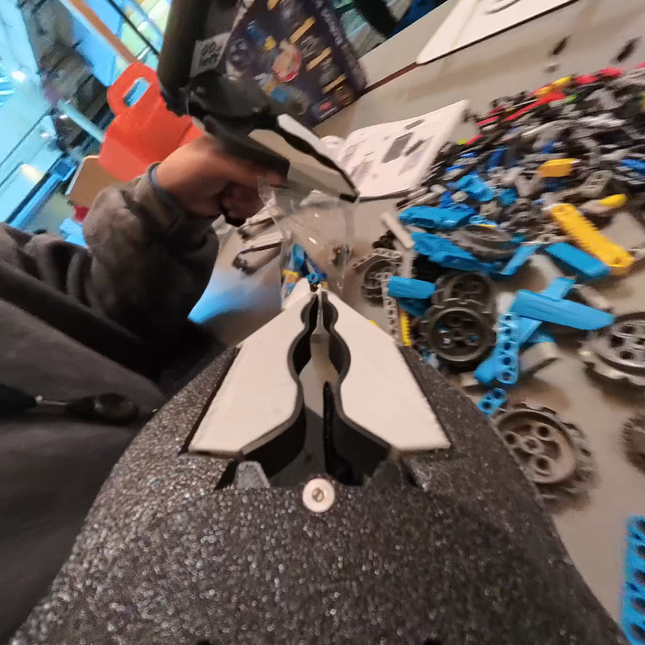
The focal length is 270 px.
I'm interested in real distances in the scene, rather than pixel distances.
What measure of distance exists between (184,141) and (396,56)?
0.635 m

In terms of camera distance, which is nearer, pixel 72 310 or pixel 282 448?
pixel 282 448

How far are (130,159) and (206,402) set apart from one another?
1021 millimetres

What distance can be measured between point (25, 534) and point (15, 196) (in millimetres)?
7008

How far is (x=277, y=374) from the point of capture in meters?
0.084

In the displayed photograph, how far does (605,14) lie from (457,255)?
291 mm

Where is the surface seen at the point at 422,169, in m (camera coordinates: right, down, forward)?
(0.103, -0.158, 0.279)

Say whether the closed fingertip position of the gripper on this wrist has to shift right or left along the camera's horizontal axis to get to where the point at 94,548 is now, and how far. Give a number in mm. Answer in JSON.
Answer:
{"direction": "left", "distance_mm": 39}

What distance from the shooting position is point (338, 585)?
0.135 feet

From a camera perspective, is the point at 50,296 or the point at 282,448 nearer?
the point at 282,448

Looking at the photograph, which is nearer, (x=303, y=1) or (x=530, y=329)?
(x=530, y=329)

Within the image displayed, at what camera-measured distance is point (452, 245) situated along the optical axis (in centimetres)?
17.9

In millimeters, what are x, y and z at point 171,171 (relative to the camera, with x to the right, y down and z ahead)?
(-145, -144, 259)

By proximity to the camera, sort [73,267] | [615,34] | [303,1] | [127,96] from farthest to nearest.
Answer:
[127,96] → [303,1] → [73,267] → [615,34]

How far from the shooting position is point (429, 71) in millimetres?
380

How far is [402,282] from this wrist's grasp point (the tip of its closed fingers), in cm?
6.8

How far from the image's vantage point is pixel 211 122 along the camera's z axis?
212mm

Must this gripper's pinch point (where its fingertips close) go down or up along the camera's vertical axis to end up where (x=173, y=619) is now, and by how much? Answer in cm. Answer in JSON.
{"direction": "down", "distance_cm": 5.7}

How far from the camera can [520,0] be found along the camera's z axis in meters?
0.317

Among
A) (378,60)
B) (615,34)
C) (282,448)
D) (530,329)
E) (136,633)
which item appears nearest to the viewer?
(136,633)

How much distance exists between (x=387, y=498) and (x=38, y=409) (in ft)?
0.891

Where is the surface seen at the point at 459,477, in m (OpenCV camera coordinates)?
(0.029, 0.033, 0.058)

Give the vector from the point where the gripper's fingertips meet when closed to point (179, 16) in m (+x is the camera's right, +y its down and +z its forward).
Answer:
(-0.099, -0.198, 0.036)

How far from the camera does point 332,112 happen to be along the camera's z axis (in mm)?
529

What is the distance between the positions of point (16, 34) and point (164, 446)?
7319 millimetres

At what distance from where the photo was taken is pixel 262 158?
21.9 cm

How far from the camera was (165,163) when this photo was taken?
0.864 feet
